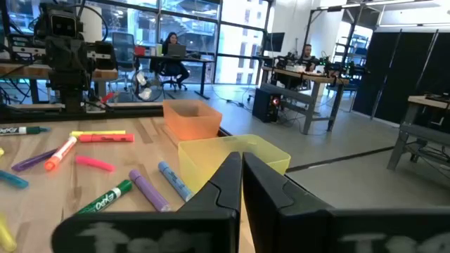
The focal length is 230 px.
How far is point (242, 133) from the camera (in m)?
3.039
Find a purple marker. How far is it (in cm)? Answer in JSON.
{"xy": [157, 199], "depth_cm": 34.6}
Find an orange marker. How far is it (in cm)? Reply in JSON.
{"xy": [52, 162], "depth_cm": 40.7}
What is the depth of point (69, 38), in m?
0.489
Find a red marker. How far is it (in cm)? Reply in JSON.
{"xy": [86, 138], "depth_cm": 52.5}
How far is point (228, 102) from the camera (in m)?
4.541
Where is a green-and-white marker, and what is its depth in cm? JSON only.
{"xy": [108, 197], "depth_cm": 33.8}
